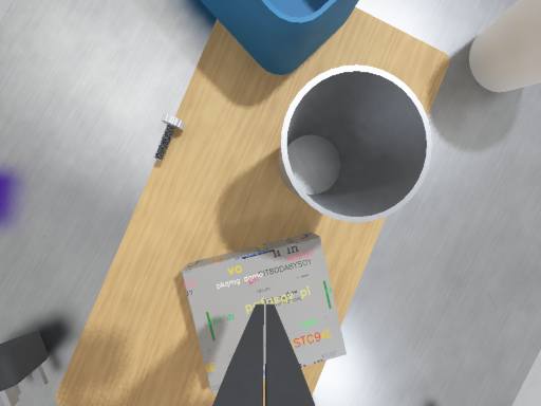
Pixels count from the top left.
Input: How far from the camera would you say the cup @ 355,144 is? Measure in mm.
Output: about 236 millimetres
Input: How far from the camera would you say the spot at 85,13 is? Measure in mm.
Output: about 248 millimetres
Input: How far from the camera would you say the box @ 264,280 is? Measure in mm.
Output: about 238 millimetres
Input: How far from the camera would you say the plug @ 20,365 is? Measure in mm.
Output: about 220 millimetres
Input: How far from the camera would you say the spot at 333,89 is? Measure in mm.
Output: about 179 millimetres
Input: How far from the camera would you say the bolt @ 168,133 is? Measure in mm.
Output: about 245 millimetres
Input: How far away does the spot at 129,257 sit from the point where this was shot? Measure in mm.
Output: about 256 millimetres
